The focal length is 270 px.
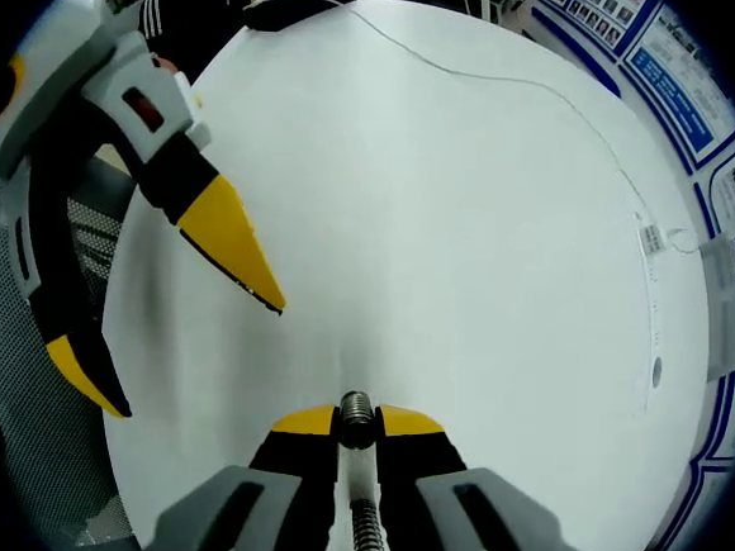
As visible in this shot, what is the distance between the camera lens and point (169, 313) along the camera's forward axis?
143mm

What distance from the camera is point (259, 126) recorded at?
18.7 centimetres

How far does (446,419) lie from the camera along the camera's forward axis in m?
0.143

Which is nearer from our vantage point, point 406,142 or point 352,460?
point 352,460

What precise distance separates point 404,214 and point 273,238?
88 millimetres

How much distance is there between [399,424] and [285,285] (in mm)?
106

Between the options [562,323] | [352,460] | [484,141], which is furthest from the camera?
[484,141]

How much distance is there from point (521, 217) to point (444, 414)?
15.8 centimetres

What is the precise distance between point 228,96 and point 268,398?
0.272 m

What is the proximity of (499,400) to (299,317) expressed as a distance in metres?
0.141

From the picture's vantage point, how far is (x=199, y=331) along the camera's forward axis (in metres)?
0.143

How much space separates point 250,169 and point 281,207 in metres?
0.046

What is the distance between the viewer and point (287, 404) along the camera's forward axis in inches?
5.43

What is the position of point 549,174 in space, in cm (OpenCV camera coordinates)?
(17.9, -10.0, 20.5)

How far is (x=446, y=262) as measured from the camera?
0.169 meters

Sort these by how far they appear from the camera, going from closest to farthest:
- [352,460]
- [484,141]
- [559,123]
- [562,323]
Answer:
[352,460] → [562,323] → [484,141] → [559,123]

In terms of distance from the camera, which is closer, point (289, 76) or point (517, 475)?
point (517, 475)

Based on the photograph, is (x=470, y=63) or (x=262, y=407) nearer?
(x=262, y=407)

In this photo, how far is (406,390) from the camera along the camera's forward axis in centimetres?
14.6

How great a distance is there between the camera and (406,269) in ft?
0.543

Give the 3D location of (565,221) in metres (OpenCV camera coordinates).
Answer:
(0.182, -0.051, 0.192)

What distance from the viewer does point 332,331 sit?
152 mm

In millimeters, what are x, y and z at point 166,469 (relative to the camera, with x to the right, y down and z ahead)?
(-144, 140, 112)
